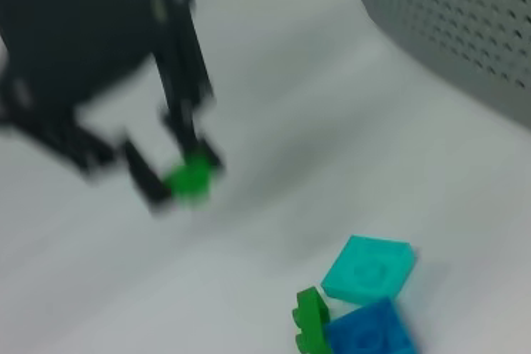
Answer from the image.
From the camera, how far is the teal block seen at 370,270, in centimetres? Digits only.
39.3
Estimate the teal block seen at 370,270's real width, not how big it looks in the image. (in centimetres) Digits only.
3.5
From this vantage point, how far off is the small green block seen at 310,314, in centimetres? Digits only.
38.1
